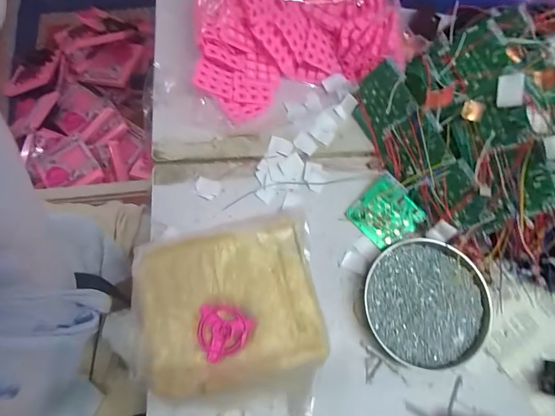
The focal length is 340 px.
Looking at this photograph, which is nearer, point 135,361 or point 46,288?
point 46,288

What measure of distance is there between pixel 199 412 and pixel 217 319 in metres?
0.088

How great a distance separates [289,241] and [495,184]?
231 millimetres

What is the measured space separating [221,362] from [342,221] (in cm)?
21.0

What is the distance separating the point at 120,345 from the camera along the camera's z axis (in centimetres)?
33.1

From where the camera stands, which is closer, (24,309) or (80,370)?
(24,309)

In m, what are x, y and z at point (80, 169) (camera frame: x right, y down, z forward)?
(-0.487, -0.093, 0.837)

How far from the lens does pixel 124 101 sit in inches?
40.32

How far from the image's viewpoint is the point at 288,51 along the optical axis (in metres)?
0.438

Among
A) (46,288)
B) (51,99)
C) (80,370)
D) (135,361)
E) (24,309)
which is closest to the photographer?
(24,309)

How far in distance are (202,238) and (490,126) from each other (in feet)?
1.090

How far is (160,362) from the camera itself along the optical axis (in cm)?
32.8

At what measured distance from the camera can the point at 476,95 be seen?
372mm

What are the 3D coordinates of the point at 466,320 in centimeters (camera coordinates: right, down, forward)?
(20.4, 12.2, 37.0)

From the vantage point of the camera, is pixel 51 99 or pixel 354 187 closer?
pixel 354 187

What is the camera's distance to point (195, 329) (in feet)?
1.138

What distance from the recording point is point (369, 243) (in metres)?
0.408

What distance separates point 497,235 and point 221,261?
0.306 meters

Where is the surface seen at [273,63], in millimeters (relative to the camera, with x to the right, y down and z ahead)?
(-6, -185, 440)

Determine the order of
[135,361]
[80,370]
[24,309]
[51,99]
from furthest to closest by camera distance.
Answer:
[51,99]
[80,370]
[135,361]
[24,309]

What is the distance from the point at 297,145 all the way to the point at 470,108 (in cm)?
19.4

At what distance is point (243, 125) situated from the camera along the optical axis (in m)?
0.433

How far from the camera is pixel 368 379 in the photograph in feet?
1.191
